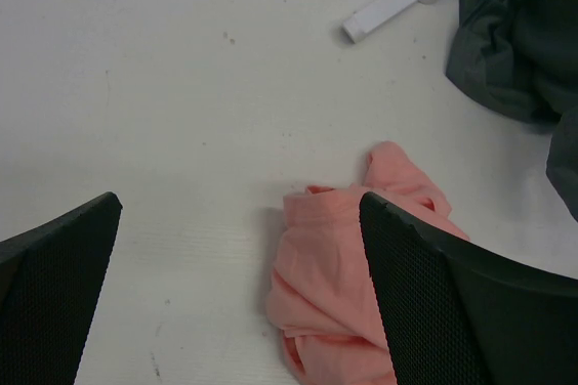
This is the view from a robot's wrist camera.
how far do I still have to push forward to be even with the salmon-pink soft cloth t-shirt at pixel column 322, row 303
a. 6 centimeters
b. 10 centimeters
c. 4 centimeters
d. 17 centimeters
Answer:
c. 4 centimeters
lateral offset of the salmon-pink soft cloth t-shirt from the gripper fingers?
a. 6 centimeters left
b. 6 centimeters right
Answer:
b. 6 centimeters right
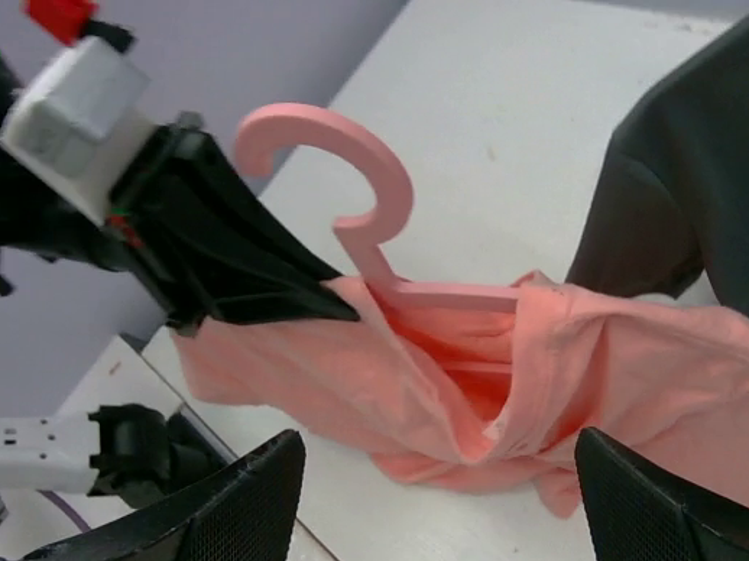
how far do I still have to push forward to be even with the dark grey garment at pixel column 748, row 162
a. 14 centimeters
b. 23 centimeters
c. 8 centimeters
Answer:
b. 23 centimeters
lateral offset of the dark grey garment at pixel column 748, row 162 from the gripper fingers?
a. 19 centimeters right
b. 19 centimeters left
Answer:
a. 19 centimeters right
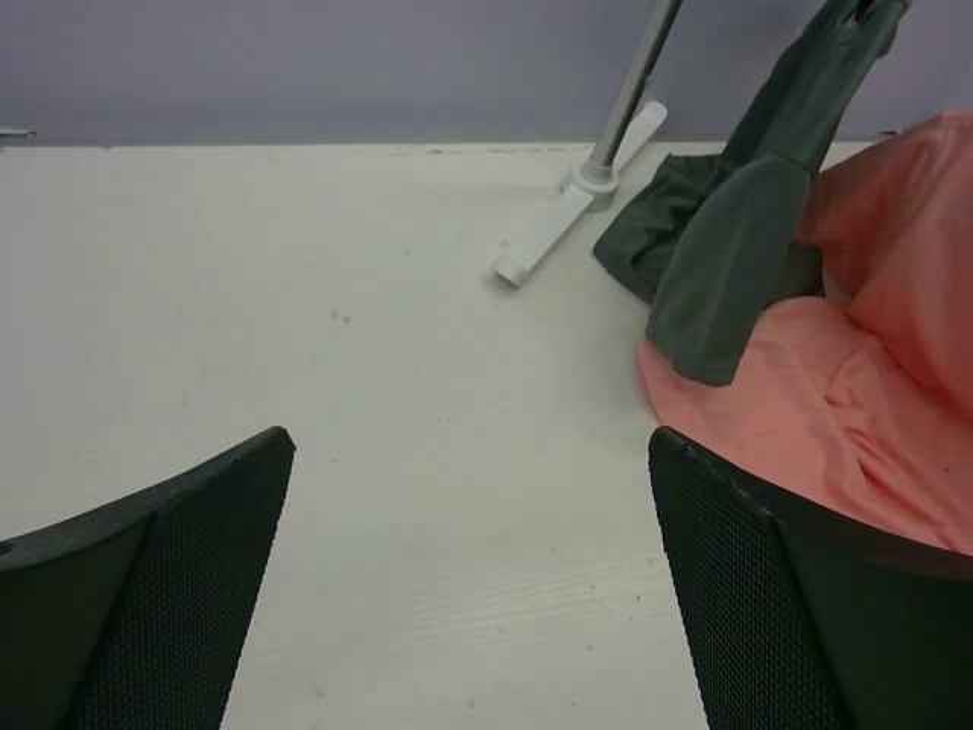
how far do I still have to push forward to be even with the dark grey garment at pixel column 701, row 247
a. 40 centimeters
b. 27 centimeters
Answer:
b. 27 centimeters
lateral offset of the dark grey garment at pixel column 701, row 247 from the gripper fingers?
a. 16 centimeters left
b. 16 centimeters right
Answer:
b. 16 centimeters right
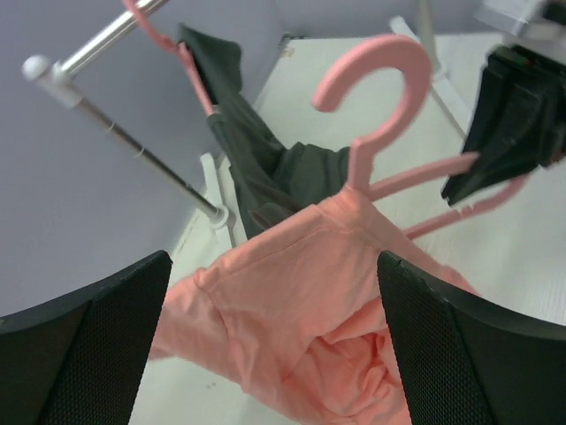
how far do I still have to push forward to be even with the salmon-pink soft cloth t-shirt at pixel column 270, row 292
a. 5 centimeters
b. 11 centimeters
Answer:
a. 5 centimeters
